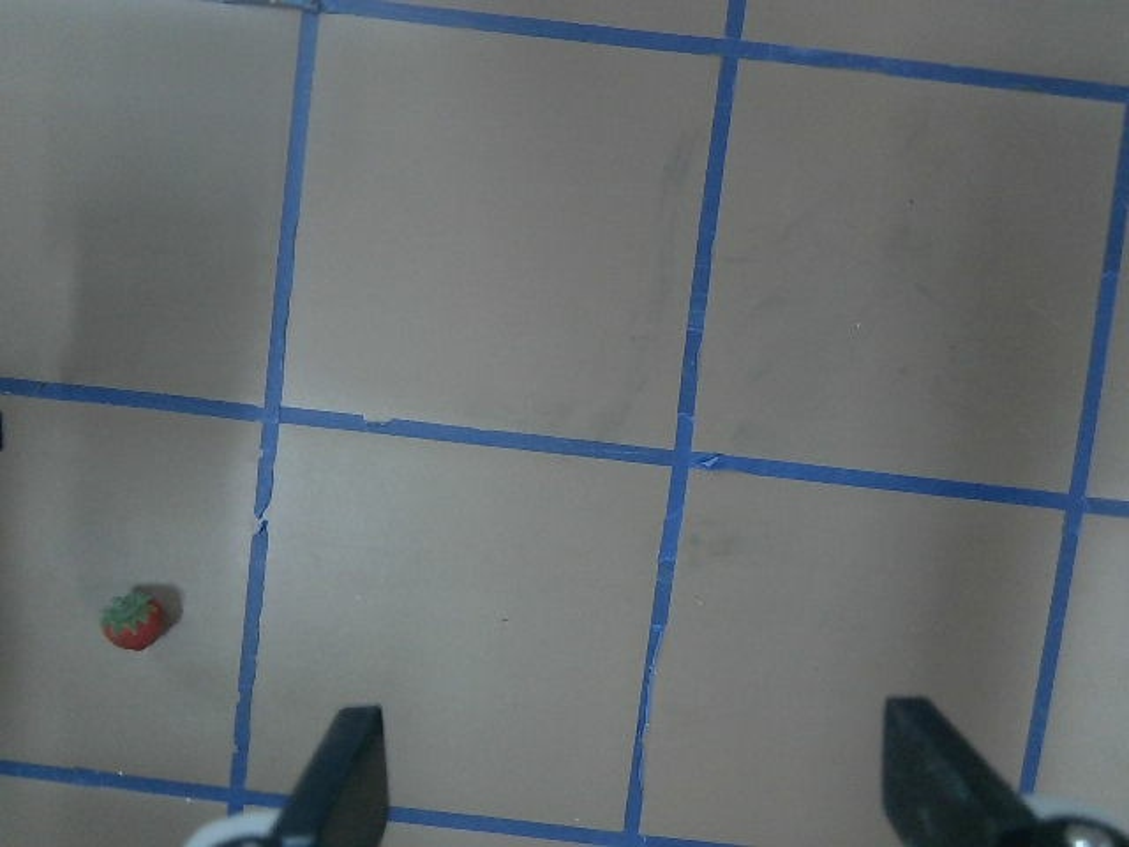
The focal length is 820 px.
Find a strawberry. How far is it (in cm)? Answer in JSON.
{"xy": [131, 618], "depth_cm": 46.7}
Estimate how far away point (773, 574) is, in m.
0.49
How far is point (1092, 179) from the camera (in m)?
0.47
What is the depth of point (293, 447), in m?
0.48
